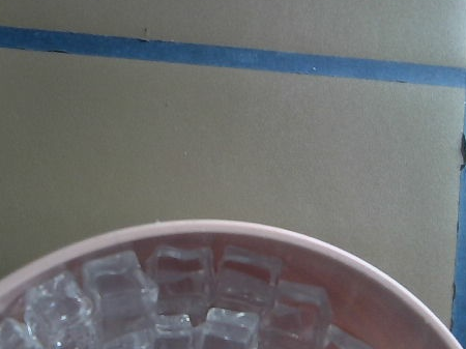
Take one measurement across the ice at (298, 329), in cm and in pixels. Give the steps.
Real size ≈ 2.6 cm
Opposite edges: (261, 323), (325, 334)
Apparent size = √((325 - 261)² + (334 - 323)²) = 65 px
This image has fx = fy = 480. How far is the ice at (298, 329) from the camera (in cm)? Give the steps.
Distance from the camera = focal length × real size / apparent size = 480 × 2.6 / 65 = 19.2 cm
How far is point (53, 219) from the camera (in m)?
0.23
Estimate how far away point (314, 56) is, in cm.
24.0
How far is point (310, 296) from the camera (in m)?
0.19
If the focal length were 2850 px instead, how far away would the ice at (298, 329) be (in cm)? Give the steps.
Distance from the camera = focal length × real size / apparent size = 2850 × 2.6 / 65 = 114.0 cm
